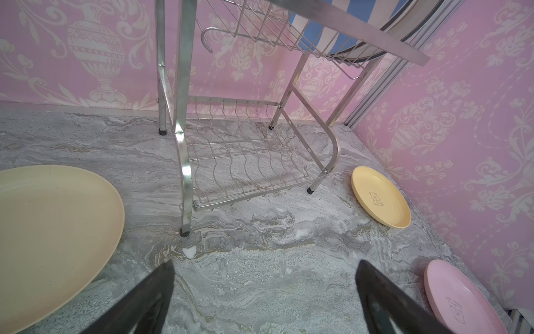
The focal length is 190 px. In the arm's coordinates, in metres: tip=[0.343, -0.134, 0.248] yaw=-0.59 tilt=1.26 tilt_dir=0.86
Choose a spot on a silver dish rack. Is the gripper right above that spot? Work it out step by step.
Silver dish rack: pixel (258, 154)
Going straight down, the gripper lands at: (197, 327)
Gap right in the image ≈ 0.081 m
Gap up in the image ≈ 0.342 m
Image right, in the arm's axes = (cos(yaw), sin(yaw)) = (cos(-0.59), sin(-0.59)) = (0.831, -0.556)
Image up, in the arm's axes = (-sin(yaw), cos(yaw)) = (0.556, 0.831)
Move = gap right × image right + gap up × image up = 0.081 × (0.831, -0.556) + 0.342 × (0.556, 0.831) = (0.257, 0.239) m
Goal = tip + move = (0.343, -0.134) + (0.257, 0.239) = (0.600, 0.105) m
Length of the move = √(0.257² + 0.239²) = 0.351 m
Lined up (within 0.02 m)? 0.351 ≥ 0.02, so no
